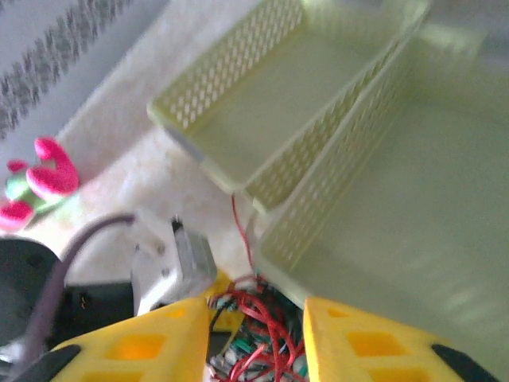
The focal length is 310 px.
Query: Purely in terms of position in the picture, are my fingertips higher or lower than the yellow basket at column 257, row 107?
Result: Lower.
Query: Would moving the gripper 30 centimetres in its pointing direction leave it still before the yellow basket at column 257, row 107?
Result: Yes.
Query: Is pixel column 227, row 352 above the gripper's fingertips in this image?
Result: No.
